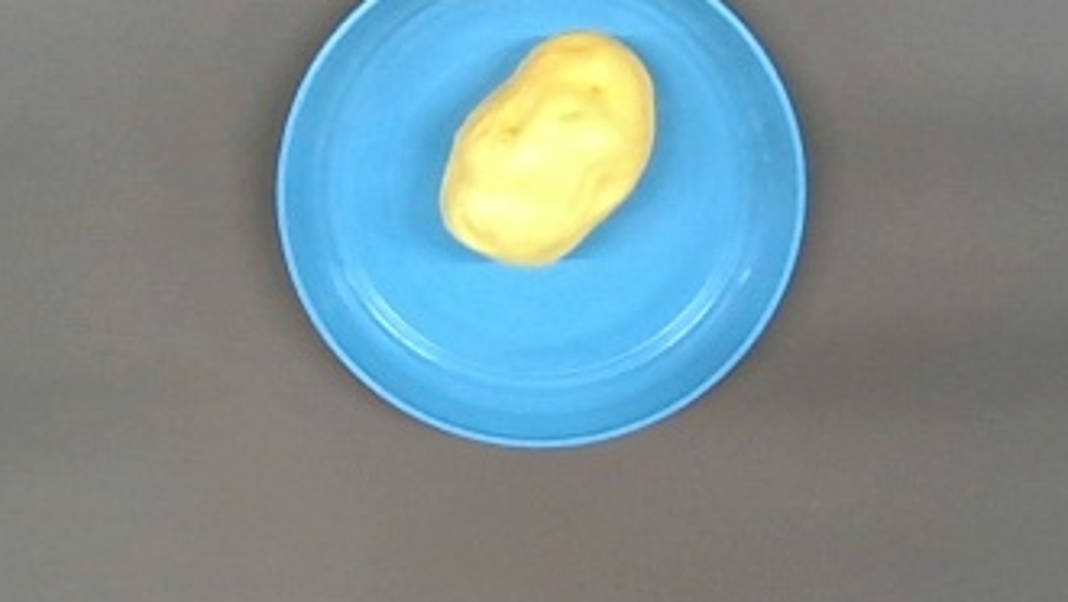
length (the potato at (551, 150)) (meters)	0.091
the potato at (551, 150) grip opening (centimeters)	5.9
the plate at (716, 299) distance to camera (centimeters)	50.1
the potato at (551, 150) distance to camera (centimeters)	44.1
